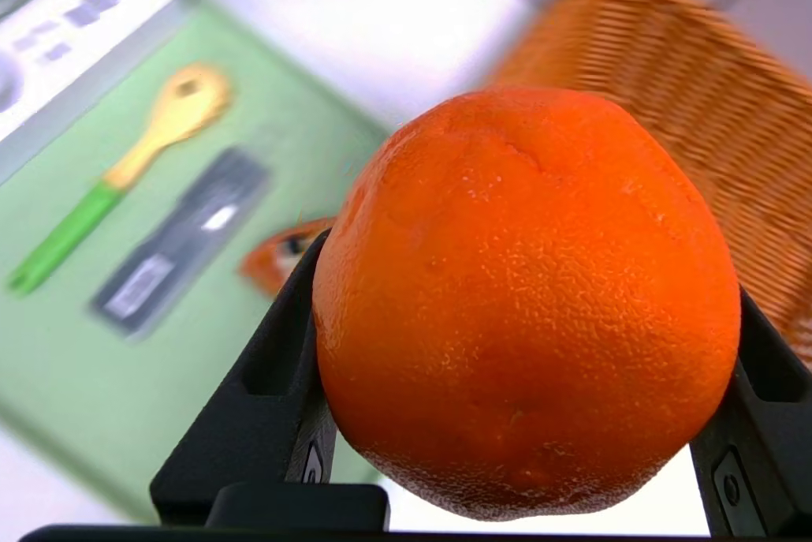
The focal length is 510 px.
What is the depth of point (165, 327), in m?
0.296
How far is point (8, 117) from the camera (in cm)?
28.0
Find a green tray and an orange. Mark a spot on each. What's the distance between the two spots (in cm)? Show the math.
Green tray: pixel (97, 397), depth ≈ 28.2 cm
Orange: pixel (528, 298), depth ≈ 6.5 cm
Gap across the image ≈ 22.1 cm
Depth gap = 28.2 - 6.5 = 21.7 cm
Straight-line distance = √(gap across the image² + depth gap²) = √(22.1² + 21.7²) = 31.0 cm
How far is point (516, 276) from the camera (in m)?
0.066
